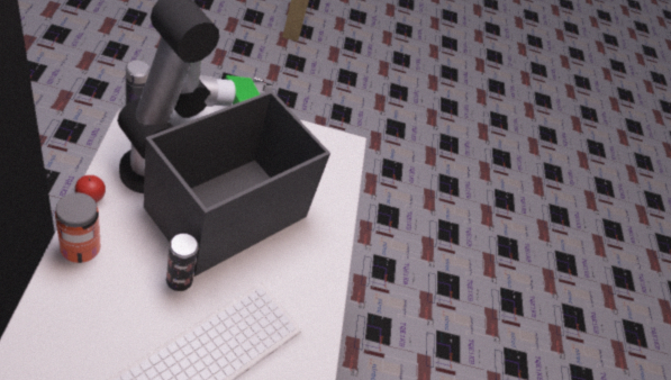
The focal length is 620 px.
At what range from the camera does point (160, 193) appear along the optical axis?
47.55 inches

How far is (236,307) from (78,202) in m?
0.357

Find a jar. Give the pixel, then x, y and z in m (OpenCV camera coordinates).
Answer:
(78, 227), at (-0.468, 0.068, 1.107)

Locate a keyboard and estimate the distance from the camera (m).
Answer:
[200, 361], 1.119 m

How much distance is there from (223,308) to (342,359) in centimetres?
108.9

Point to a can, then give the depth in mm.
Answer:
(181,262), 1127 mm

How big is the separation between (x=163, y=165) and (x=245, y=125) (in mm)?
252

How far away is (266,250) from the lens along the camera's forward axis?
1329mm

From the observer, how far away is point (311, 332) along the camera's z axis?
1235mm

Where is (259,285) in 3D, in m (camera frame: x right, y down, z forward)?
(-0.156, 0.194, 1.255)

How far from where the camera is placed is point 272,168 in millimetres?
1428

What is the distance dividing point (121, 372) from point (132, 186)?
0.415 m

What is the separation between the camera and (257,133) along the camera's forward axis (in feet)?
4.577

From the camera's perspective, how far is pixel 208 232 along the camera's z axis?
1.141 m

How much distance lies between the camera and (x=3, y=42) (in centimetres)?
142.2

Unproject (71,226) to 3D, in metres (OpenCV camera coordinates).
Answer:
(-0.477, 0.066, 1.100)

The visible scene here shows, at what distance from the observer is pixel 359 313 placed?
2.332 metres
